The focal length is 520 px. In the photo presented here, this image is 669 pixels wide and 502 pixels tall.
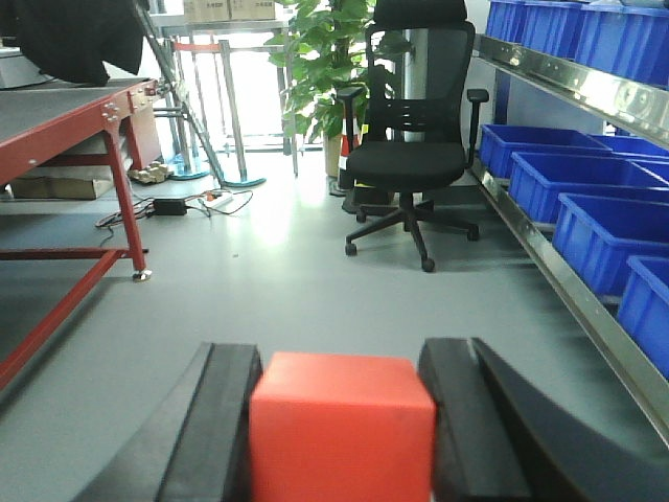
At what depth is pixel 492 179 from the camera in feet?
7.00

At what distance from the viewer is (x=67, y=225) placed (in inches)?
110.05

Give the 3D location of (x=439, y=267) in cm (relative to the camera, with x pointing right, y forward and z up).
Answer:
(44.9, 218.8, -15.0)

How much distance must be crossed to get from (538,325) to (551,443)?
1871 millimetres

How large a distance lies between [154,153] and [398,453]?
2501 millimetres

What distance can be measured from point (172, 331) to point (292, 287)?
48.9 centimetres

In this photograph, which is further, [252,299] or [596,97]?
[252,299]

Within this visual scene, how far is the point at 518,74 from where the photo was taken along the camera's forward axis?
1.80m

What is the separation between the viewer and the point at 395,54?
2519 millimetres

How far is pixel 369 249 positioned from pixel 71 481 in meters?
1.45

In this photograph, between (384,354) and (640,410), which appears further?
(384,354)

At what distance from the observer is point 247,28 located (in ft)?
9.77

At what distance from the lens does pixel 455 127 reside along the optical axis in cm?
234.2

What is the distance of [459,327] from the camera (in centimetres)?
179.6

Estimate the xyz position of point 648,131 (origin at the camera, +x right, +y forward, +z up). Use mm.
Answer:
(654, 1082, 209)

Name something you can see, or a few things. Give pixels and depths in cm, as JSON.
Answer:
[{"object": "magnetic block", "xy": [343, 423], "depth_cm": 8.4}]

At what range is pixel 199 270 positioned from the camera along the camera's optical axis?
226.4 cm

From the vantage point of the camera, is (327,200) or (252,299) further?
(327,200)
